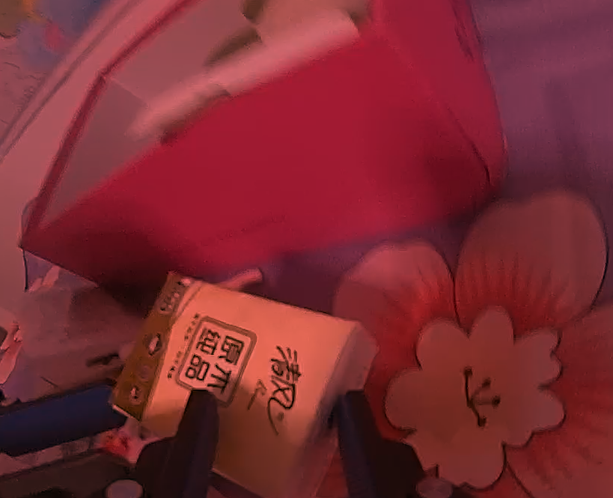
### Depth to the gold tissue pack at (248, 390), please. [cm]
~11.9 cm

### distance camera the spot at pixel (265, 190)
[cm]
~18.4 cm

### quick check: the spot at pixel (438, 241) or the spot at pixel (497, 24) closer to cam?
the spot at pixel (438, 241)

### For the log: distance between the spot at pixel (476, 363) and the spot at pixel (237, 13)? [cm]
~27.3 cm

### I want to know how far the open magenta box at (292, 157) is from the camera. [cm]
~16.3 cm

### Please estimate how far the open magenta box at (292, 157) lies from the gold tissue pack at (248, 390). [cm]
~8.4 cm

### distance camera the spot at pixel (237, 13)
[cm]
~29.2 cm

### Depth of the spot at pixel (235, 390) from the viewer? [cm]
~12.0 cm

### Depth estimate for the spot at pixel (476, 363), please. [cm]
~13.9 cm

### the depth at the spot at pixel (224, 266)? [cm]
~25.9 cm

